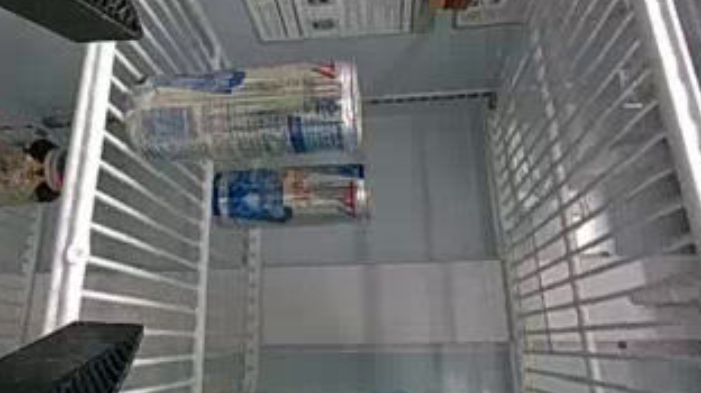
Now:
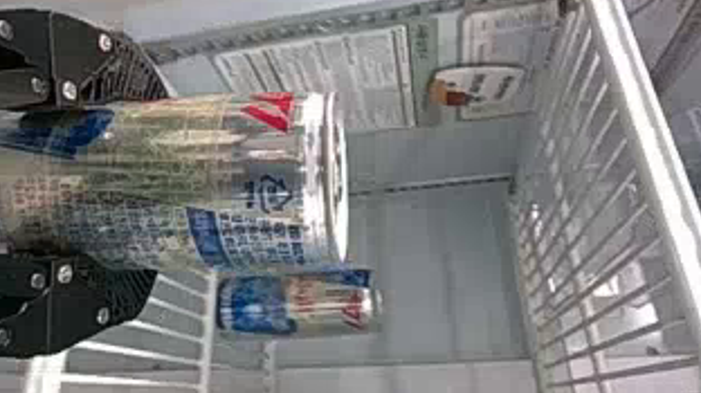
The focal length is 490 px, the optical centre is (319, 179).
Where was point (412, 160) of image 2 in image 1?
[401, 69]
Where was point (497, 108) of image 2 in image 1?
[491, 15]
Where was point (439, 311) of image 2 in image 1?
[416, 217]
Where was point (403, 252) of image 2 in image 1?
[384, 163]
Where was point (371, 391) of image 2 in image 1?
[351, 286]
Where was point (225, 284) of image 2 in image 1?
[220, 175]
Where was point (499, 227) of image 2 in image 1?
[477, 142]
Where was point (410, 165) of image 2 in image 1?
[398, 74]
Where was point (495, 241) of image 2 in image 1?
[472, 155]
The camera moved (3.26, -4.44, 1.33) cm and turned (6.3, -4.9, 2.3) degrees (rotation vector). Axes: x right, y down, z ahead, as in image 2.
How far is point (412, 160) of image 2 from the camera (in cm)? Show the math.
In image 1: (401, 69)
Lens distortion: small
With the camera's turn undone = (401, 69) rotated by (-6.3, 4.9, -2.3) degrees = (439, 119)
Shift in y = 119 - 160 = -41 px
Pixels from centre = 119 - 179 = -60 px
Depth = (focal length × move down - pixels from centre × move ahead) / shift = (490 × (-4.44) - (-60) × 1.33) / (-41) = (-2175.6 - (-79.8)) / (-41) = -2095.8 / (-41) = 51.1 cm
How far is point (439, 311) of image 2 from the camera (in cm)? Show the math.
In image 1: (416, 217)
Lens distortion: small
With the camera's turn undone = (416, 217) rotated by (-6.3, 4.9, -2.3) degrees = (465, 268)
Shift in y = 268 - 311 = -43 px
Pixels from centre = 268 - 179 = 89 px
Depth = (focal length × move down - pixels from centre × move ahead) / shift = (490 × (-4.44) - 89 × 1.33) / (-43) = (-2175.6 - 118.37) / (-43) = -2293.97 / (-43) = 53.3 cm
